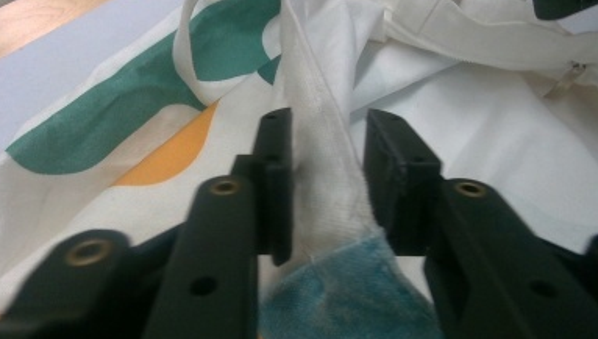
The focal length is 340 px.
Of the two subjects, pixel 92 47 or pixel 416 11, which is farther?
pixel 92 47

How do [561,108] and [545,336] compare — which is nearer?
[545,336]

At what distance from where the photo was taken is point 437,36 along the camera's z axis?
22.2 cm

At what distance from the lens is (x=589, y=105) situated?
227 millimetres

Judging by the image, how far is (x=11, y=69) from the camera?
264mm

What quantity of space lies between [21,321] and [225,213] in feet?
0.12

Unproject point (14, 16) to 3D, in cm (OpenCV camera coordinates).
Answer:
(-26.9, -14.5, 32.5)

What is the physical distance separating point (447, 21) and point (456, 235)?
0.20 metres

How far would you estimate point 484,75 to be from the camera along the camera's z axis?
0.792ft

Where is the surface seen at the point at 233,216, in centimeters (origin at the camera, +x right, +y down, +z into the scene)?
(-1.4, 1.0, 7.1)

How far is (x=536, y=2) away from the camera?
0.18 m

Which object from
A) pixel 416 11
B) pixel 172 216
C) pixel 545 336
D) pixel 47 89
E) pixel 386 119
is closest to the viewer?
pixel 545 336

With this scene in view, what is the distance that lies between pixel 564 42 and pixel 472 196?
0.22 metres

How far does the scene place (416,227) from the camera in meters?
0.08

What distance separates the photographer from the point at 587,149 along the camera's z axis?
21.0cm

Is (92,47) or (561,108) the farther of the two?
(92,47)

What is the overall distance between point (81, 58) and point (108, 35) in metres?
0.03

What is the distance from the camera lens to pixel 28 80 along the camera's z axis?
0.849ft

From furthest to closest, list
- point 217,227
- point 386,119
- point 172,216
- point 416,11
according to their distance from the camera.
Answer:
1. point 416,11
2. point 172,216
3. point 386,119
4. point 217,227

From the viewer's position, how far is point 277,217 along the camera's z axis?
3.38 inches

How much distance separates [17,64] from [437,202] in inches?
12.85

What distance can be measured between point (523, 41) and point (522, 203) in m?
0.12

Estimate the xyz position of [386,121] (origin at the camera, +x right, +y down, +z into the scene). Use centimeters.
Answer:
(2.8, -1.5, 10.7)
